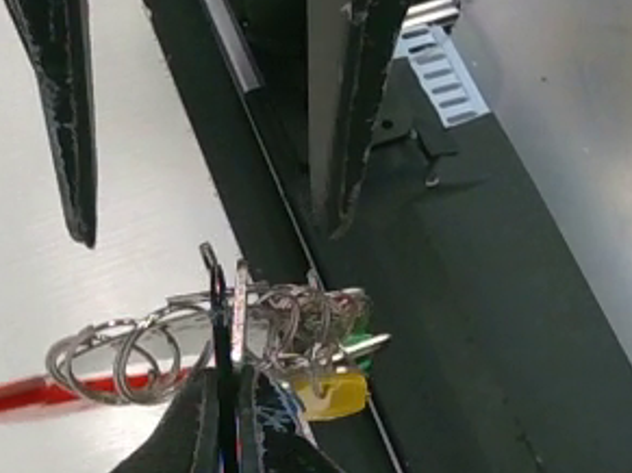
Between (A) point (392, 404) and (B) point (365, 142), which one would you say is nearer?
(B) point (365, 142)

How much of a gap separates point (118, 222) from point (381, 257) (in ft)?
0.470

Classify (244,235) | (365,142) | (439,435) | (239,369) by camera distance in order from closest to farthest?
(239,369) → (365,142) → (439,435) → (244,235)

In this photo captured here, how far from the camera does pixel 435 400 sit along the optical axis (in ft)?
1.407

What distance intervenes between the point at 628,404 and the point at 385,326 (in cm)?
12.6

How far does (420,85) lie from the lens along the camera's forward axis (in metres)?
0.506

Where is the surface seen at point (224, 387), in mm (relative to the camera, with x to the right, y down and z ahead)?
(-15, 24, 135)

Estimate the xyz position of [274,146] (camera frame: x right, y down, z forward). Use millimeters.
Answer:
(-24, -50, 484)

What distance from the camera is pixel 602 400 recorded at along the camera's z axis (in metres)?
0.435

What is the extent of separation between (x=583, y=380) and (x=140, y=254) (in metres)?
0.238

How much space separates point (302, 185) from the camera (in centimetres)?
47.5

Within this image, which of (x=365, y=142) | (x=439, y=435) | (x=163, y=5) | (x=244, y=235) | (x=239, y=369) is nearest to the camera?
(x=239, y=369)

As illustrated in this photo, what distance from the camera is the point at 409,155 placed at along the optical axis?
486 mm

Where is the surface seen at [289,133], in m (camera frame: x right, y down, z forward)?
(-0.016, -0.057, 0.484)

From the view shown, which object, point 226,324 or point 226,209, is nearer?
point 226,324

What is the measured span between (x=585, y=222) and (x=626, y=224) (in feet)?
0.074

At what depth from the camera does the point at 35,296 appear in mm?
437

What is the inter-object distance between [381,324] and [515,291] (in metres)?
0.074

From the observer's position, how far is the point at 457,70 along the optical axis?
1.695ft

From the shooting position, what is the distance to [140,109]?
0.492 m

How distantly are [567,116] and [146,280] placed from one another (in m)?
0.259

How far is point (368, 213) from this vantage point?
1.542 ft
